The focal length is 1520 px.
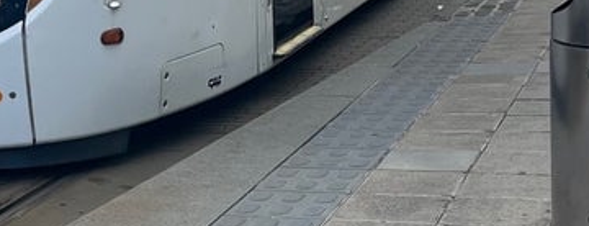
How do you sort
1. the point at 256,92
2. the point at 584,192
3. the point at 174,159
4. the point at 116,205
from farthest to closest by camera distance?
the point at 256,92 → the point at 174,159 → the point at 116,205 → the point at 584,192

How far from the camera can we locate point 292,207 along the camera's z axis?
6.97 m

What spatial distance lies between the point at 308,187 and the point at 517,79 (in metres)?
2.89

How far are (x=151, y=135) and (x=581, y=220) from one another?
3.91 meters

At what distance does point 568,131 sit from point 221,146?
113 inches

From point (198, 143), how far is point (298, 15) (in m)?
1.80

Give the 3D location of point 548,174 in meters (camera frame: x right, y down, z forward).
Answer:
(1.21, 0.29, 7.25)

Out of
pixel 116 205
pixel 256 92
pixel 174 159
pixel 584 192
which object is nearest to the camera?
pixel 584 192

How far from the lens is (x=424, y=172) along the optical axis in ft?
24.4

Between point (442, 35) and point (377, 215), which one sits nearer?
point (377, 215)

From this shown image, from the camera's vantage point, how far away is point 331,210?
22.5ft

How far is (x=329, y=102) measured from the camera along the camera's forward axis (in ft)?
31.2

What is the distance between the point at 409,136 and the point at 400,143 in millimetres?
160

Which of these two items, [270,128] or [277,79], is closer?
[270,128]

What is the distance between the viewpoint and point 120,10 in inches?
313

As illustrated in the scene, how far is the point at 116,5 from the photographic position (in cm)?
791

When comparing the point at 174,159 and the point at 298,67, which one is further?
the point at 298,67

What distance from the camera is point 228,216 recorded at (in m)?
6.89

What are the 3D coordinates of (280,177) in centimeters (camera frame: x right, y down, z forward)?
(-7, 32, 758)

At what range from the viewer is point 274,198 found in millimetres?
7157

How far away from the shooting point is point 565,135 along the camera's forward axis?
5.90 metres

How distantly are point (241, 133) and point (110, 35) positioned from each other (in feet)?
3.68

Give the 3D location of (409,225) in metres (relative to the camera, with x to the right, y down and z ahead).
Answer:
(0.49, 0.48, 6.51)
